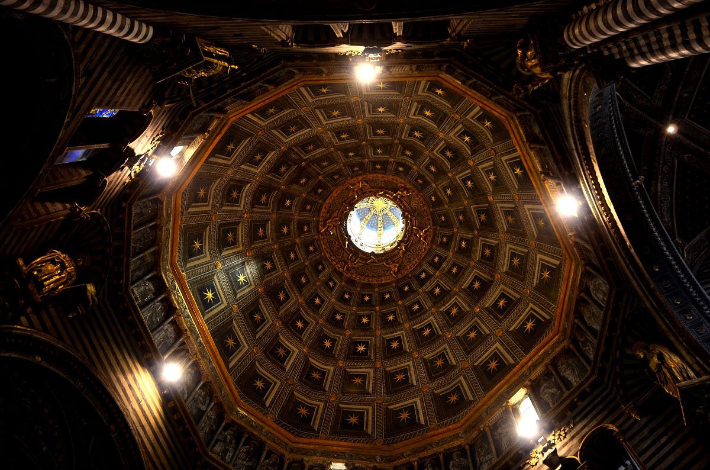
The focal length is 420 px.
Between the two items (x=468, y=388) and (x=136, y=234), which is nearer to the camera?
(x=136, y=234)

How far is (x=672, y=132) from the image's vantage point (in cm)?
1669

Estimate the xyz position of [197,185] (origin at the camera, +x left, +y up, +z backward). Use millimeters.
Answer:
(7385, 2323, -19812)

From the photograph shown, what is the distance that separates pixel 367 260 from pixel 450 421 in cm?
1075

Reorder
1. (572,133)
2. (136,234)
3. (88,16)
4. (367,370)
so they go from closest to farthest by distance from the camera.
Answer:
1. (88,16)
2. (572,133)
3. (136,234)
4. (367,370)

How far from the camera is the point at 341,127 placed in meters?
22.1

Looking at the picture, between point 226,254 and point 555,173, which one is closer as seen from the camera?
point 555,173

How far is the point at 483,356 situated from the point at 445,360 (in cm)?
222

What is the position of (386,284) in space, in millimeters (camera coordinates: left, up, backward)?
(-2025, -3160, -26953)

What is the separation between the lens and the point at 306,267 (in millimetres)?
26344

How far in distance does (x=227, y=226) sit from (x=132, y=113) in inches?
416

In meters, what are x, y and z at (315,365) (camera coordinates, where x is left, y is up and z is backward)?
(2.25, -7.47, -24.14)

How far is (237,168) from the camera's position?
842 inches

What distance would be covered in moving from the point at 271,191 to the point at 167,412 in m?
12.6

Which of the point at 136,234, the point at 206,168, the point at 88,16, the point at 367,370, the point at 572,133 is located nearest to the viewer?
the point at 88,16

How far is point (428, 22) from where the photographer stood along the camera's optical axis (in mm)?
13719

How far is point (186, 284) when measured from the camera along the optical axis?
19.7 meters

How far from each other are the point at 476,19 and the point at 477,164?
33.6 ft

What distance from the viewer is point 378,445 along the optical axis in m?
20.5

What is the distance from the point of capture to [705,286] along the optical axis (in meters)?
16.4

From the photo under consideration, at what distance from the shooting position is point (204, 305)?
20.7m

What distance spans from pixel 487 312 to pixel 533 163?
9563 mm

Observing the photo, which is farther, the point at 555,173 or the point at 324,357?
the point at 324,357
